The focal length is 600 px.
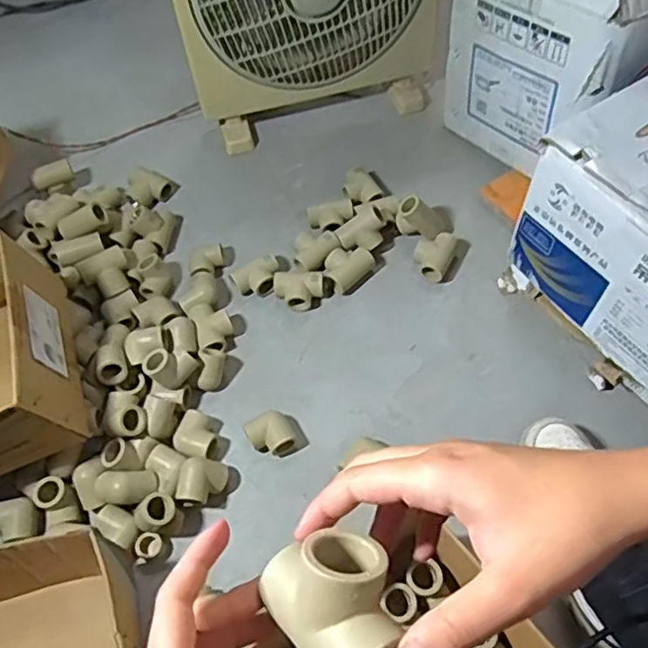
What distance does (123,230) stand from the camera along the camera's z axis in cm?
84.7

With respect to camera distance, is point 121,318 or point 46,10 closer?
point 121,318

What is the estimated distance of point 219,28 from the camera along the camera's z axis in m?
0.798

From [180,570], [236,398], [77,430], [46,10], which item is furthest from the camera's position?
[46,10]

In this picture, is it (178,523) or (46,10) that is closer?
(178,523)

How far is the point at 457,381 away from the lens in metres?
0.744

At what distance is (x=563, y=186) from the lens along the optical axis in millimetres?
624

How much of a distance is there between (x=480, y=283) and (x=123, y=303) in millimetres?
472

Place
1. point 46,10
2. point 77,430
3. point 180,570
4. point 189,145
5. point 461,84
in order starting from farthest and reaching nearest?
1. point 46,10
2. point 189,145
3. point 461,84
4. point 77,430
5. point 180,570

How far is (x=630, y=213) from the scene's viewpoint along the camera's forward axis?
567 millimetres

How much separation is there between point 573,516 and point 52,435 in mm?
530

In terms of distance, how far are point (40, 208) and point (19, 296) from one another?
0.947ft

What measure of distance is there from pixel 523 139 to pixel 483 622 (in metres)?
0.759

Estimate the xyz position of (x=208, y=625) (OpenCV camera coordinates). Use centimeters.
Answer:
(-4.7, 12.3, 24.7)

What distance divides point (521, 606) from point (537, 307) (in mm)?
605

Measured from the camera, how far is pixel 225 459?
705mm

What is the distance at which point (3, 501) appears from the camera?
664 mm

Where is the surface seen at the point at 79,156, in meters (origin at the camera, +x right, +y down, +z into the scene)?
(-0.386, -0.265, 0.955)

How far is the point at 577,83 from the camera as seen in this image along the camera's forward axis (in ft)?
2.328

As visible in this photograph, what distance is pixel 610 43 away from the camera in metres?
0.660

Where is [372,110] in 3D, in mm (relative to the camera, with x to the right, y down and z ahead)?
(78, -343, 970)

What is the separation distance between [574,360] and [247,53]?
1.951 feet

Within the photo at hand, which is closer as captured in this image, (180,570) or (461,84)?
(180,570)
